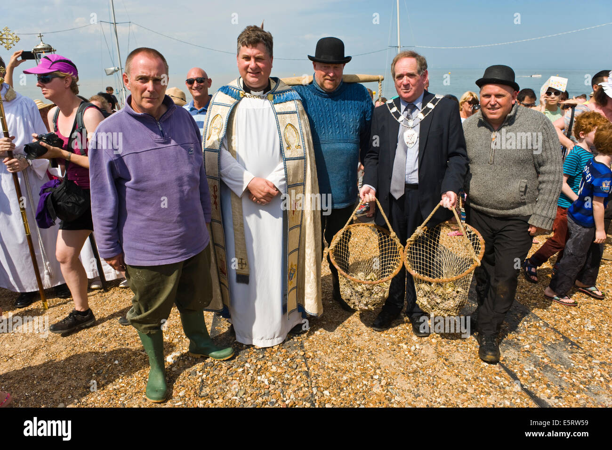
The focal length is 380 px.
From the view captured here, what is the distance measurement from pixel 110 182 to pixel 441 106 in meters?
2.52

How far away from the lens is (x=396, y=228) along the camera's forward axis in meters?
3.44

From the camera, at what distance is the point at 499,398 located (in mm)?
2822

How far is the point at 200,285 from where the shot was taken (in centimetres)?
295

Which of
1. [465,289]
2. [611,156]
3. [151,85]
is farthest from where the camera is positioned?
[611,156]

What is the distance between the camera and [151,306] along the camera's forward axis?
2711 millimetres

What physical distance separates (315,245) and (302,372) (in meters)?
1.07

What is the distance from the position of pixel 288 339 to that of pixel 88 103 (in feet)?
9.20

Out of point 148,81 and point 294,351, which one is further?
point 294,351

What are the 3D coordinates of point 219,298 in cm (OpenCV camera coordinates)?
(-78, 66, 344)

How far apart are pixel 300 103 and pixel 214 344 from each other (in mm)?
2210

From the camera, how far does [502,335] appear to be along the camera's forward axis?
3605 millimetres

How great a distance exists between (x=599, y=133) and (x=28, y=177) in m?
5.97

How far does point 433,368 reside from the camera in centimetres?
315

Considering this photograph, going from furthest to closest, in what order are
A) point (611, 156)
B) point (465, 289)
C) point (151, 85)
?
point (611, 156)
point (465, 289)
point (151, 85)

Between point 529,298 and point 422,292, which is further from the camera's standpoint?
point 529,298

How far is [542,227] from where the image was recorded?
2.89 m

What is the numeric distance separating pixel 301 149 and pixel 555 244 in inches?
132

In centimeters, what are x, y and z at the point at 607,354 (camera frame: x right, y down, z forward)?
(261, 112, 332)

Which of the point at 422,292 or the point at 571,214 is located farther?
the point at 571,214

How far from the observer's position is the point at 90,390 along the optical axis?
304 centimetres

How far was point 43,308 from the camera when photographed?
4.34m

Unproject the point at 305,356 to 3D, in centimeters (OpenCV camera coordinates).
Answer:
(-1, 115, 335)
